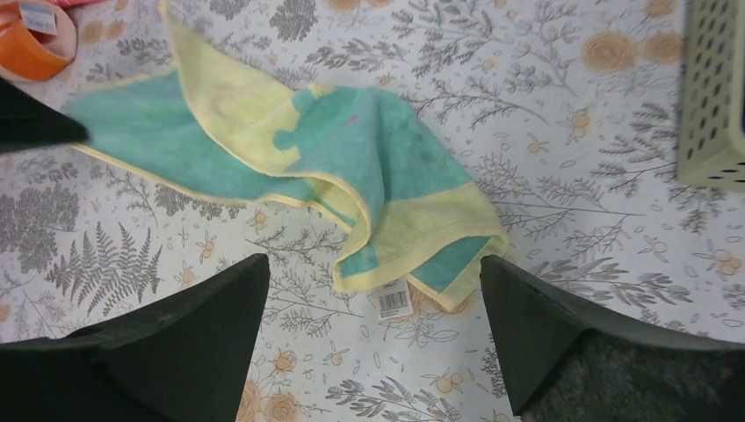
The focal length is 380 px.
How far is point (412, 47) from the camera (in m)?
0.37
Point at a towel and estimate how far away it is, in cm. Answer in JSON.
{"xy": [327, 147], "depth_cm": 31.9}
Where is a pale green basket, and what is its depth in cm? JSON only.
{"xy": [712, 138], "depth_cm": 23.0}
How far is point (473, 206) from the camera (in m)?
0.32
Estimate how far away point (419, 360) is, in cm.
30.1
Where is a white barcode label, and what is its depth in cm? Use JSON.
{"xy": [394, 299], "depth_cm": 31.7}
